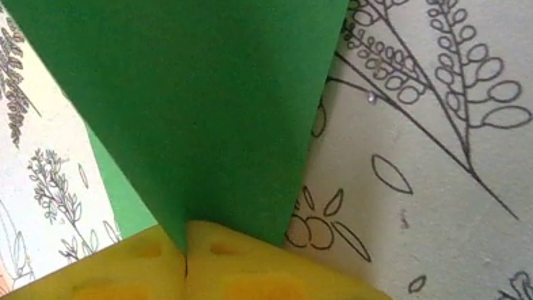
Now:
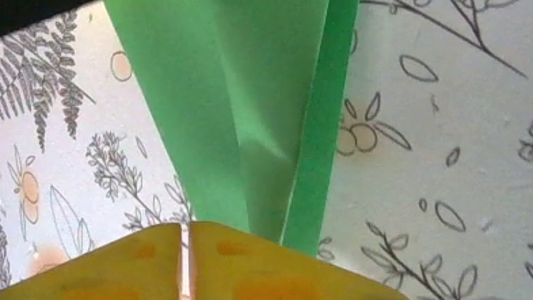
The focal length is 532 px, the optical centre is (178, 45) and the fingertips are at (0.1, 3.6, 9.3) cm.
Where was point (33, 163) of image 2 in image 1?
out of view
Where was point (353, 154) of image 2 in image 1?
[304, 247]
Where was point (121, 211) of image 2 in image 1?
[58, 236]
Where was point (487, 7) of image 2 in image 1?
[484, 125]
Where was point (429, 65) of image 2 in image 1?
[404, 174]
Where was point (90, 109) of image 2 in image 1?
[35, 120]
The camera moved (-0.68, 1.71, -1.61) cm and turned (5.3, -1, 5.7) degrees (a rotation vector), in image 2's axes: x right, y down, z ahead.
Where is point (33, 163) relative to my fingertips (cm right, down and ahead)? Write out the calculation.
Same point in image 1: out of view, so can't triangulate
Estimated depth ~ 17.6 cm
Right of the camera = (x - centre x) * depth / focal length = (33 - 178) * 17.6 / 532 = -4.8 cm
Down from the camera = (y - centre y) * depth / focal length = (163 - 45) * 17.6 / 532 = 3.9 cm
Offset = (right, down, depth) - fingertips = (-4.8, 3.9, 17.6) - (0.1, 3.6, 9.3) = (-4.9, 0.3, 8.3) cm
Is that point where the fingertips would close? no
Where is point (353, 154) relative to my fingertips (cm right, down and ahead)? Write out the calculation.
Same point in image 1: (304, 247)
Lens distortion: small
With the camera's turn undone = (304, 247) rotated by (-5.3, 1, -5.7) degrees = (342, 292)
Disparity in y = 292 - 154 = 138 px
Pixels from centre = 292 - 45 = 247 px
Depth = (focal length * move down - pixels from centre * move ahead) / disparity = (532 * 1.71 - 247 * (-1.61)) / 138 = (909.72 - (-397.67)) / 138 = 1307.39 / 138 = 9.5 cm
Right of the camera = (x - centre x) * depth / focal length = (353 - 178) * 9.5 / 532 = 3.1 cm
Down from the camera = (y - centre y) * depth / focal length = (154 - 45) * 9.5 / 532 = 1.9 cm
Offset = (right, down, depth) - fingertips = (3.1, 1.9, 9.5) - (0.1, 3.6, 9.3) = (3.0, -1.7, 0.2) cm
Is that point where the fingertips would close? maybe
